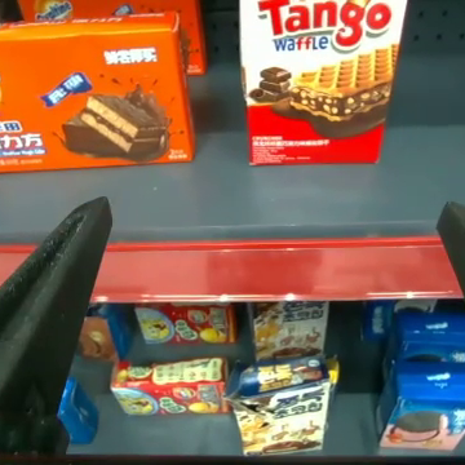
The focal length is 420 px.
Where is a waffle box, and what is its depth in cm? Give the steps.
Location: (318, 78)
Edges: (243, 83), (393, 83)
Size in pixels = 393 - 243 = 150 px
True size ~ 9.9 cm
Depth = focal length * true size / size in pixels = 420 * 9.9 / 150 = 27.7 cm
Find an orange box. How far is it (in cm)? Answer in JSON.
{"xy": [54, 93], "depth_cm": 29.3}
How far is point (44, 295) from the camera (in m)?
0.086
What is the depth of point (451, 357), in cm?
51.4
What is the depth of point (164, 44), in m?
0.269
